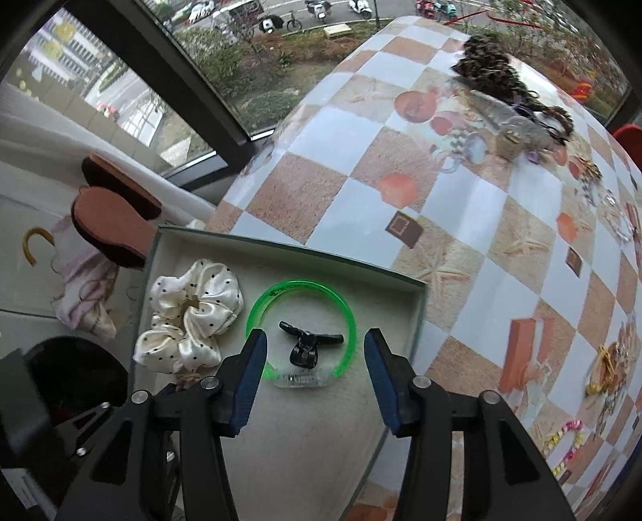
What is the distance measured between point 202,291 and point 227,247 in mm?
39

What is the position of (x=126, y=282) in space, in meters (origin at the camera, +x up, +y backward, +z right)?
(-0.029, -0.638, -0.614)

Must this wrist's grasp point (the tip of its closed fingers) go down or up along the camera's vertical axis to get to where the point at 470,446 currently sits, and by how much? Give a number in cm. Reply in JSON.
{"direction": "down", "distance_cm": 2.1}

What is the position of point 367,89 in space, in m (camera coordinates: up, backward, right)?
(0.188, -0.196, 0.054)

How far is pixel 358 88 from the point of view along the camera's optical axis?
0.199m

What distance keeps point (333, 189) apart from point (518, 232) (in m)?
0.159

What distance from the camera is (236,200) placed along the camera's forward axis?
0.206 metres

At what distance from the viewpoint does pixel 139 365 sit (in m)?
0.175

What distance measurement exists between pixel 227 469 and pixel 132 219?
0.432m

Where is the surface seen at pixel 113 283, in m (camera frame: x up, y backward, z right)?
(-0.022, -0.401, -0.432)

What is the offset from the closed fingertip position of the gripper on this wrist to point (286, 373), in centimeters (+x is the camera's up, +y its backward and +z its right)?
(-3.1, -2.7, -2.0)

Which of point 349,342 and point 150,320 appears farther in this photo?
point 150,320

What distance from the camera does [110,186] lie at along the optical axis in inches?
13.53

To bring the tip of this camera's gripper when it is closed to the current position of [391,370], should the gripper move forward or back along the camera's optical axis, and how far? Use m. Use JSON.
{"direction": "back", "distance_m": 0.046}

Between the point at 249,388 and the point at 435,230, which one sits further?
the point at 435,230

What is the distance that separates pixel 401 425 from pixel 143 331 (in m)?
0.213

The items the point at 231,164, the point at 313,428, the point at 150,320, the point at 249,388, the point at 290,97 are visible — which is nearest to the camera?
the point at 249,388

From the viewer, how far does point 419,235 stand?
16.7 cm

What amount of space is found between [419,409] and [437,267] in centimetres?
12.0

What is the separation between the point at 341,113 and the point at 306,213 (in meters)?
0.110

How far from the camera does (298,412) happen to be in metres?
0.161

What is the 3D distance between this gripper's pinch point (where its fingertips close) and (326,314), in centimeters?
4.1

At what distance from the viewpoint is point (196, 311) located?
162 millimetres

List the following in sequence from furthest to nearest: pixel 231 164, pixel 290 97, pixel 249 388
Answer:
pixel 290 97
pixel 231 164
pixel 249 388

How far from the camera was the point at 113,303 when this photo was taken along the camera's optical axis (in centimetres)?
42.3

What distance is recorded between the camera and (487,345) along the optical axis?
0.468 ft

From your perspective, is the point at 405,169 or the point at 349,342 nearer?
the point at 349,342
